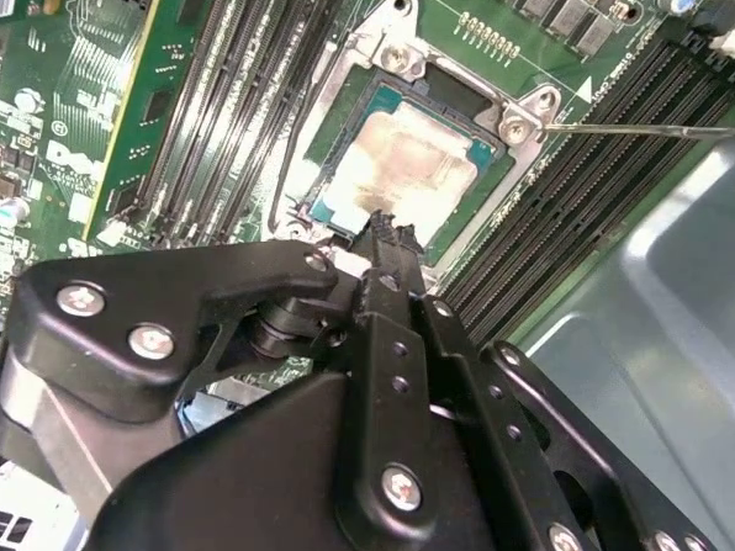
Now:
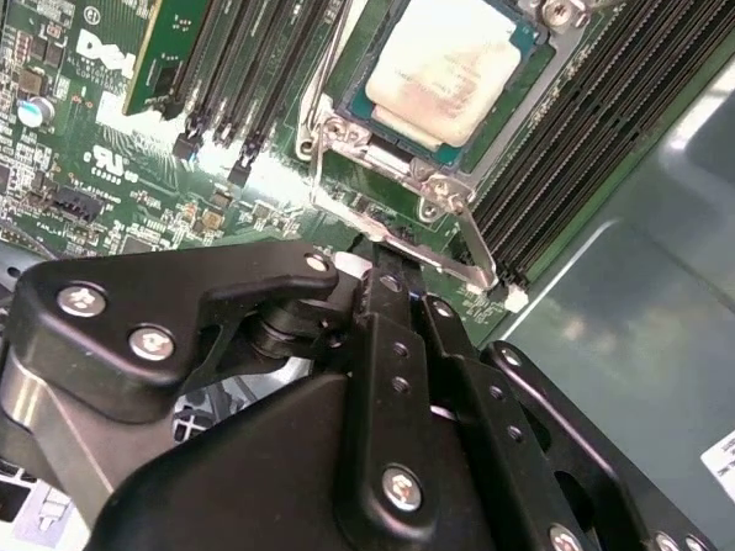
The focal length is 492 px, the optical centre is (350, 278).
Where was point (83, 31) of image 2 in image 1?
[51, 141]
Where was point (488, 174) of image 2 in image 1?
[452, 267]
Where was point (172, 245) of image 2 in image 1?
hidden
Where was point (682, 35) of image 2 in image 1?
[643, 148]
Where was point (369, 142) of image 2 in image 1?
[330, 242]
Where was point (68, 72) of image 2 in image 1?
[40, 176]
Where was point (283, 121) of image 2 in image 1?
[247, 220]
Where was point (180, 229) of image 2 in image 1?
hidden
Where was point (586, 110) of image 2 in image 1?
[547, 215]
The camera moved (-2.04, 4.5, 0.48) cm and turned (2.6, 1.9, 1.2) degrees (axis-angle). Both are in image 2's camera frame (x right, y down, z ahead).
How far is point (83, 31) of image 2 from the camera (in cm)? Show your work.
In image 1: (51, 141)
Lens distortion: small
Without the rotation = (51, 141) rotated by (-2.6, -1.9, -1.2) degrees = (29, 169)
Disparity in y = 169 − 31 = 138 px
Pixels from centre = 169 − 278 = -109 px
Depth = (focal length × move down − pixels from centre × move ahead) / disparity = (492 × 4.5 − (-109) × 0.48) / 138 = (2214 − (-52.32)) / 138 = 2266.32 / 138 = 16.4 cm
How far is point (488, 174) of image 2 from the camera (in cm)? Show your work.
In image 1: (452, 267)
Lens distortion: small
Without the rotation = (452, 267) rotated by (-2.6, -1.9, -1.2) degrees = (435, 287)
Disparity in y = 287 − 174 = 113 px
Pixels from centre = 287 − 278 = 9 px
Depth = (focal length × move down − pixels from centre × move ahead) / disparity = (492 × 4.5 − 9 × 0.48) / 113 = (2214 − 4.32) / 113 = 2209.68 / 113 = 19.6 cm
